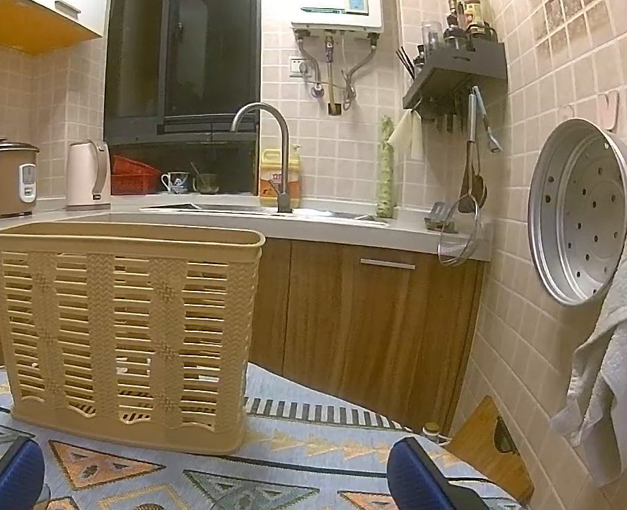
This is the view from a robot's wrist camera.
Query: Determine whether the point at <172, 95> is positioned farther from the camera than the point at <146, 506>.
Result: yes
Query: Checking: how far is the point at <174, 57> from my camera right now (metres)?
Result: 1.65 m
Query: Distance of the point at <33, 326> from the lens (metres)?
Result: 0.23 m
